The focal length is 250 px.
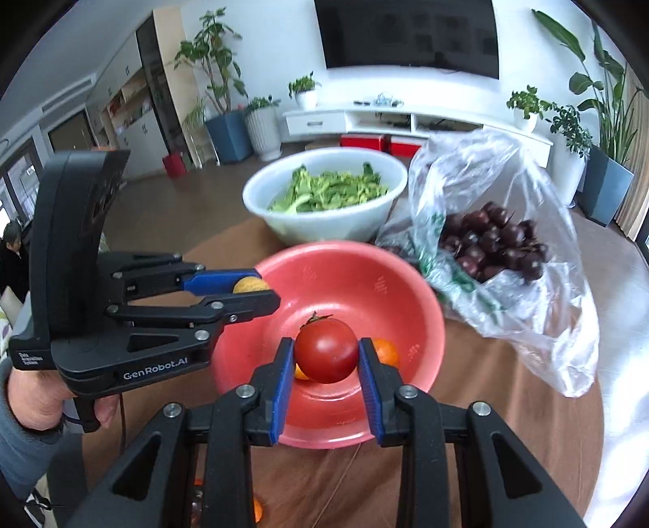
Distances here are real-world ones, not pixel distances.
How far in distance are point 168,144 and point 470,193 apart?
3.440m

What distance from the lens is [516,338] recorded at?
0.572 feet

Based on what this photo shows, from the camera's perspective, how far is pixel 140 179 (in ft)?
9.795

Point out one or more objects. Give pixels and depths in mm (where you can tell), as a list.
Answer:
- mandarin (385, 352): 190 mm
- red tomato (326, 350): 105 mm
- yellow-green round fruit (249, 284): 169 mm
- red basin (405, 293): 216 mm
- clear plastic bag (527, 284)

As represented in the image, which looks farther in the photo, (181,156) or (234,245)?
(181,156)

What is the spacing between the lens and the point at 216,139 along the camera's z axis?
1989 millimetres

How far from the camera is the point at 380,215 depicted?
0.951ft

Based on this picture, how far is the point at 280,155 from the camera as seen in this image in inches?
80.74

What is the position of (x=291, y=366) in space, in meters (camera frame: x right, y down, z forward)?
(-0.015, 0.035, 0.101)

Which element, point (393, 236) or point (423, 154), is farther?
point (393, 236)

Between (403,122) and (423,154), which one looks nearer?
(423,154)

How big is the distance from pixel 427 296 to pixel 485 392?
0.110 metres

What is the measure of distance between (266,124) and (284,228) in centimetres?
201.6

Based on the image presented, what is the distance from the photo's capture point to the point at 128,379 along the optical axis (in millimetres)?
76

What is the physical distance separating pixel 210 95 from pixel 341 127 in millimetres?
1407

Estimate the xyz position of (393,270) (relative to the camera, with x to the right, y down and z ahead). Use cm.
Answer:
(6.3, -1.1, 22.7)

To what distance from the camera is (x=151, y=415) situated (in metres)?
0.198

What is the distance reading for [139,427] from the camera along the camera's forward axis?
0.613ft
